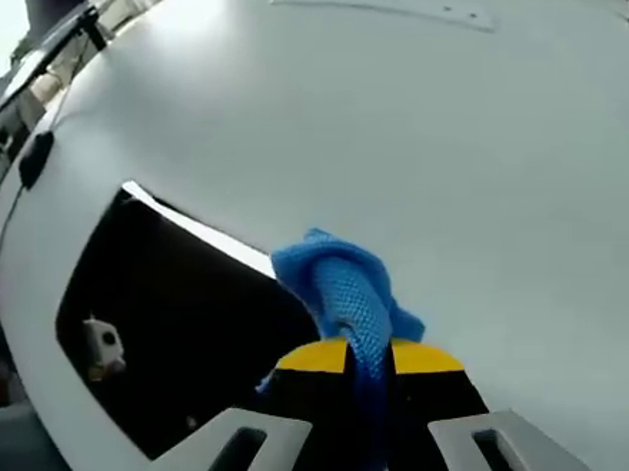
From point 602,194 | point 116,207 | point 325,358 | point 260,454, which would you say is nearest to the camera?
point 260,454

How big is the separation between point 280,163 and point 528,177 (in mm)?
167

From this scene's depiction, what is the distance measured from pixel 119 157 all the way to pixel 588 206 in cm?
40.0

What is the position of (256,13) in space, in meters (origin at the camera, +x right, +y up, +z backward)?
(-0.091, 0.297, -0.325)

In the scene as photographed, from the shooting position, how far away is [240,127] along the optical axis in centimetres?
22.5

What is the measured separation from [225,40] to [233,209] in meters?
0.253

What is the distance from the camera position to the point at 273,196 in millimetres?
191

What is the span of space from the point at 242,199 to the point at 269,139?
0.169 feet

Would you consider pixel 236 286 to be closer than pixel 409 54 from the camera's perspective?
Yes

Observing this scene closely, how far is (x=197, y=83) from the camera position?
0.889 feet

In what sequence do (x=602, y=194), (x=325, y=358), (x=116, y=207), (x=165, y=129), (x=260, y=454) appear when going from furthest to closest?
(x=165, y=129), (x=116, y=207), (x=602, y=194), (x=325, y=358), (x=260, y=454)

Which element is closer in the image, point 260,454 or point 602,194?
point 260,454

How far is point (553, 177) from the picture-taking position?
0.153 m

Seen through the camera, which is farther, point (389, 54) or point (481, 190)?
point (389, 54)

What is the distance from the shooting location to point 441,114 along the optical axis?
0.626 feet

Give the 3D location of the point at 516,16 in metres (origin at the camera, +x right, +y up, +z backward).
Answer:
(0.244, 0.271, -0.237)

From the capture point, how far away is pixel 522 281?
0.135 meters

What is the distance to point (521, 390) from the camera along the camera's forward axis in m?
0.113

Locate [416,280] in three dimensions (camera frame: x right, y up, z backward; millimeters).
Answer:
(53, -24, -151)

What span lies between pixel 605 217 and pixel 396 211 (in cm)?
15.0

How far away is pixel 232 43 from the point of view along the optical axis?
29.6cm

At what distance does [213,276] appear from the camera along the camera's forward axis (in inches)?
6.74

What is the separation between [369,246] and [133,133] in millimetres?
266
